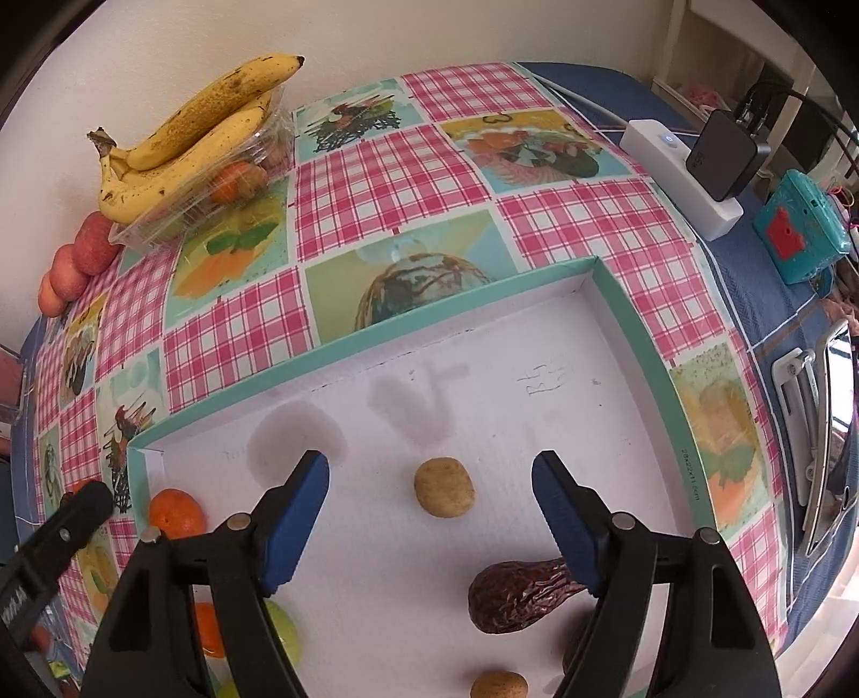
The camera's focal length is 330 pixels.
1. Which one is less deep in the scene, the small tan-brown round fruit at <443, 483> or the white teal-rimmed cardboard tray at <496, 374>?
Closer: the small tan-brown round fruit
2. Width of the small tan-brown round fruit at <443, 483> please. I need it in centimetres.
Looks like 2.3 centimetres.
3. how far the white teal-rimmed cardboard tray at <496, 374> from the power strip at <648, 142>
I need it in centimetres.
~22.9 centimetres
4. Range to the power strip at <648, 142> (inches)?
It's roughly 6.6 inches from the lens.
